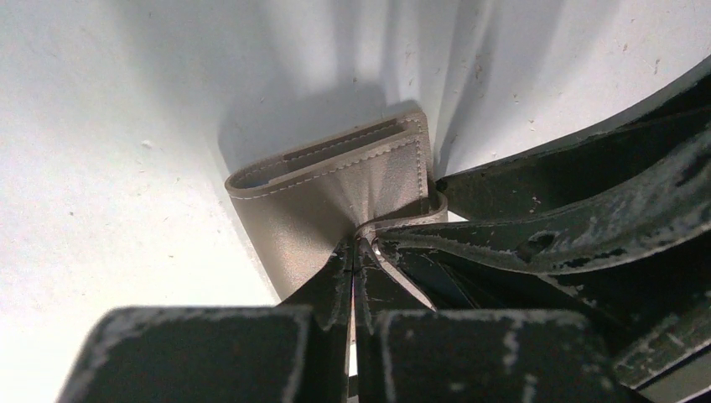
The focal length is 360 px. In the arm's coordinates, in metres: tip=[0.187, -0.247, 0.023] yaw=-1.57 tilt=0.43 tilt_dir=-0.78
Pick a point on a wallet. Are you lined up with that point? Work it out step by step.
Wallet: pixel (346, 186)
Going straight down, the gripper lands at: (343, 226)
Error right in the picture ≈ -0.002 m
Error up in the picture ≈ 0.028 m
Picture right, in the arm's axes = (cos(yaw), sin(yaw)) = (cos(-1.57), sin(-1.57)) = (0.001, -1.000)
Picture up, in the arm's axes = (-sin(yaw), cos(yaw)) = (1.000, 0.001)
Move = error right · picture right + error up · picture up = -0.002 · (0.001, -1.000) + 0.028 · (1.000, 0.001) = (0.028, 0.002) m
New position = tip + move = (0.187, -0.247) + (0.028, 0.002) = (0.215, -0.245) m
Distance to move = √(0.028² + 0.002²) = 0.028 m
Lined up (within 0.02 m)? 0.028 ≥ 0.02, so no
